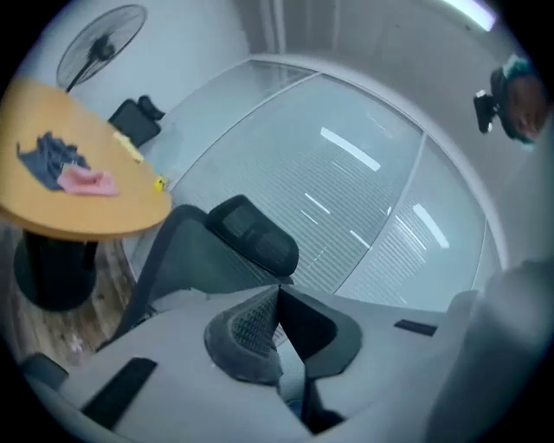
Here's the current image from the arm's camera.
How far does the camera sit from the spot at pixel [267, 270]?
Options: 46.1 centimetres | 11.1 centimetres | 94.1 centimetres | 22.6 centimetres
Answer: 46.1 centimetres
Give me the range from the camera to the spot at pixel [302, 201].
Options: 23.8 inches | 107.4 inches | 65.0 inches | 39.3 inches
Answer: 23.8 inches
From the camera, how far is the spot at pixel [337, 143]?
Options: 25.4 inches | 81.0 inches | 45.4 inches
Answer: 25.4 inches
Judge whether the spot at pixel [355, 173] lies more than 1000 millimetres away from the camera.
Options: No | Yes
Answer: No
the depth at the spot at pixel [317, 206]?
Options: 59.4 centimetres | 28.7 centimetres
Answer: 59.4 centimetres
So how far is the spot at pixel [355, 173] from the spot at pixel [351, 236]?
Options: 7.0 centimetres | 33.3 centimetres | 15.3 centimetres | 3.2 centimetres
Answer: 33.3 centimetres
